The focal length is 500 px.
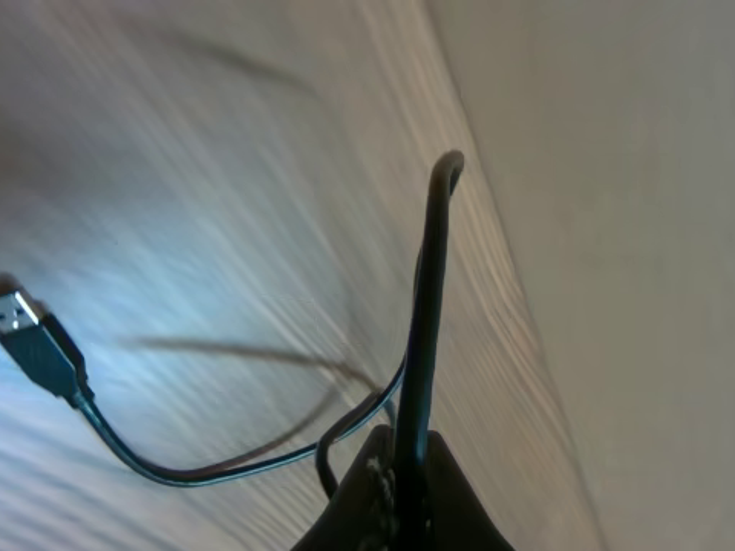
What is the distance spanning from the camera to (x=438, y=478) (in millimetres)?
70

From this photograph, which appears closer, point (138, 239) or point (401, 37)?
point (138, 239)

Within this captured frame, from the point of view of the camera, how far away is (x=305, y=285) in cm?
25.7

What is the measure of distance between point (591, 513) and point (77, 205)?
0.622 m

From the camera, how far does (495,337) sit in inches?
14.79

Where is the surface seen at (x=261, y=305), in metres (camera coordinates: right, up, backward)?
(-0.050, -0.014, -0.243)

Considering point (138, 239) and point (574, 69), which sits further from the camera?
point (574, 69)

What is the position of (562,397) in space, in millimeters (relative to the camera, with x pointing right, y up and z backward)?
(186, -116, -458)

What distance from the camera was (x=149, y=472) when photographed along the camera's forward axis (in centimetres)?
22.1

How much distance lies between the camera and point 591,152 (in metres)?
0.273

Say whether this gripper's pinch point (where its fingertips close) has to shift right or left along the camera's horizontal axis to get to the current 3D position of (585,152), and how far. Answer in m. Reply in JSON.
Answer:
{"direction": "right", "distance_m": 0.118}

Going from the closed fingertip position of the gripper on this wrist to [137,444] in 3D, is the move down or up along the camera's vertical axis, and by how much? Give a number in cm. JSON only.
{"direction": "down", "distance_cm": 3.7}

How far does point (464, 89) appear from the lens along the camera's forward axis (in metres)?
0.303

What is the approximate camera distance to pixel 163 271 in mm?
211

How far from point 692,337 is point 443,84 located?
231mm

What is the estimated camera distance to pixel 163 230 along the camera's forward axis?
208 mm

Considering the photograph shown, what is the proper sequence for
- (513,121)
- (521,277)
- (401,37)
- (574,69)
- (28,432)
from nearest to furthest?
(28,432) < (574,69) < (401,37) < (513,121) < (521,277)

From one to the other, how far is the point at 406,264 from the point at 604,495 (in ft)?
1.402

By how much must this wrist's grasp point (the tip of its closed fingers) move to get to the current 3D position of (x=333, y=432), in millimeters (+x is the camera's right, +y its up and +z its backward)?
(-27, -55, -190)

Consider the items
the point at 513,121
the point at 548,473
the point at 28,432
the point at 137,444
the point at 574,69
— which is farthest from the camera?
the point at 548,473

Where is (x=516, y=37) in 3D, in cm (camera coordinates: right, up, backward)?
(8.0, 12.8, -25.9)

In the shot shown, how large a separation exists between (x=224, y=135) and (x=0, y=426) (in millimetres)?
135

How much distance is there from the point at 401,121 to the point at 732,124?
6.45 inches

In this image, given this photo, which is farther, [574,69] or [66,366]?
[574,69]

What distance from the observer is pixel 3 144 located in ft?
0.565

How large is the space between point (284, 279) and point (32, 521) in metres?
0.134

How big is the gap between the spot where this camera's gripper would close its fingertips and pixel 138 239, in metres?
0.153
